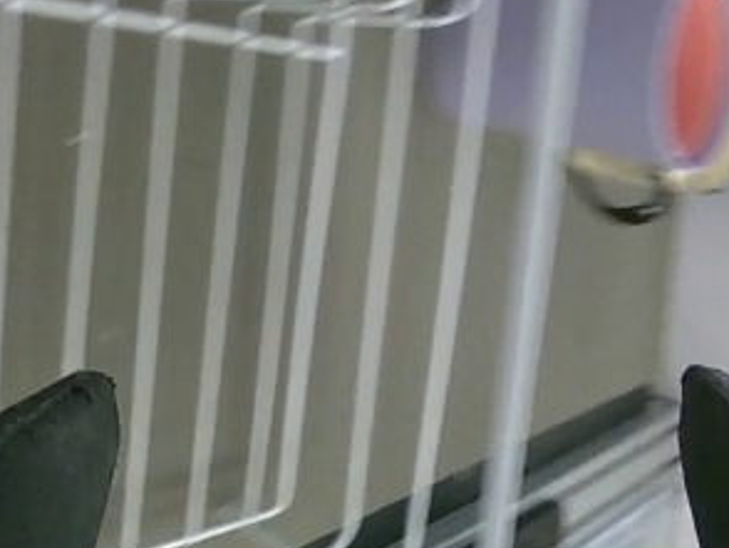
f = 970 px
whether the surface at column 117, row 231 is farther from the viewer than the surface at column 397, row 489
no
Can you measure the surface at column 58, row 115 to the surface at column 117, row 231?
1.9 in
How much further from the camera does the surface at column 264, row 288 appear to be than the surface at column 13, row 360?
3.2 in
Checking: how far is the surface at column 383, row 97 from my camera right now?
17.3 in
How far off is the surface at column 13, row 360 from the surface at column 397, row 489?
9.6 in
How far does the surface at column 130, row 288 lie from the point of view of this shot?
13.7 in
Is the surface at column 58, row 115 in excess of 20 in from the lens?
no
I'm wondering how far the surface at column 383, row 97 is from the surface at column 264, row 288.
4.2 in
